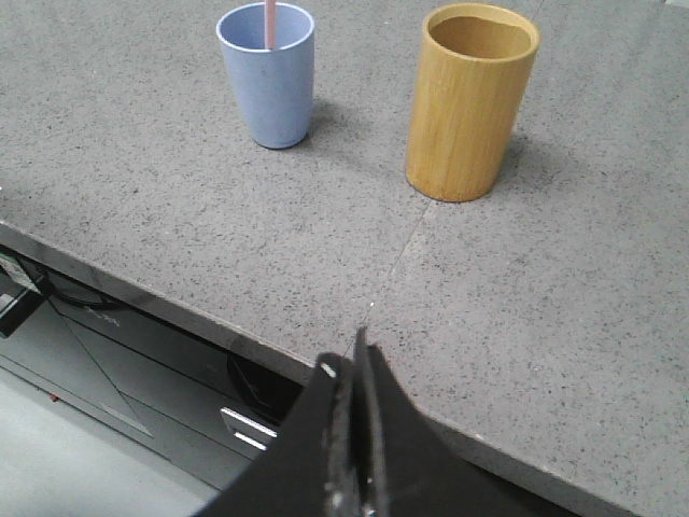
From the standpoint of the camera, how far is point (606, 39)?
24.26 inches

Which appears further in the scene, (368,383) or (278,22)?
(278,22)

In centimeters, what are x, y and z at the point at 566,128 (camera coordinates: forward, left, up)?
(51.1, -21.6, 11.2)

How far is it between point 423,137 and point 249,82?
0.147 metres

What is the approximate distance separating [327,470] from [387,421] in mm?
15

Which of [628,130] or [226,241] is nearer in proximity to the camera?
[226,241]

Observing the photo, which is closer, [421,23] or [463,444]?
[463,444]

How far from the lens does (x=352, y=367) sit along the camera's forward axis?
105 mm

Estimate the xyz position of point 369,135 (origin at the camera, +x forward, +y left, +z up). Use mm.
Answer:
(507, -28, 106)

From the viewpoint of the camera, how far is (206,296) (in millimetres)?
387

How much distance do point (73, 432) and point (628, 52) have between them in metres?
1.213

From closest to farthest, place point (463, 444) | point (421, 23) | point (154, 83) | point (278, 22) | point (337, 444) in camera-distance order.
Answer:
1. point (337, 444)
2. point (463, 444)
3. point (278, 22)
4. point (154, 83)
5. point (421, 23)

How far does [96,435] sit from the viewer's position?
3.735 ft

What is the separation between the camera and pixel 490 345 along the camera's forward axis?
0.361 metres

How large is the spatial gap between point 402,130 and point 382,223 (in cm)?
12.2

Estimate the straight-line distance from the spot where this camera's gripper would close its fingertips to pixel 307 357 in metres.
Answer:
0.244

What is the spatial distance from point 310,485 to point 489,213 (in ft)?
1.303

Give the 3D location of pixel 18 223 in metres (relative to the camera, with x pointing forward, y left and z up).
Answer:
(0.436, 0.263, 0.018)

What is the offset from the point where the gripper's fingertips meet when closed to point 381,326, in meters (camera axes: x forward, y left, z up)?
(0.254, -0.025, -0.025)

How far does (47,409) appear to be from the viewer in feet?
3.866

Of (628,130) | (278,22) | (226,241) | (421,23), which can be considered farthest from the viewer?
(421,23)

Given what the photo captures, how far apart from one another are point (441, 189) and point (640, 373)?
193mm

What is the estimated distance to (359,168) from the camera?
0.477m

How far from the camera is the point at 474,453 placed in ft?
1.095

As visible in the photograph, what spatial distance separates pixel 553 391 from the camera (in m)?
0.339

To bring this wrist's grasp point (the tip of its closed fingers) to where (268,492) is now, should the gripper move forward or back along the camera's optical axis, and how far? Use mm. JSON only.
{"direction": "back", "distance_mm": 51}

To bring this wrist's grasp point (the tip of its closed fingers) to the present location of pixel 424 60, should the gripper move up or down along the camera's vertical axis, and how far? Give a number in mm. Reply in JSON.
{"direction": "up", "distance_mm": 161}
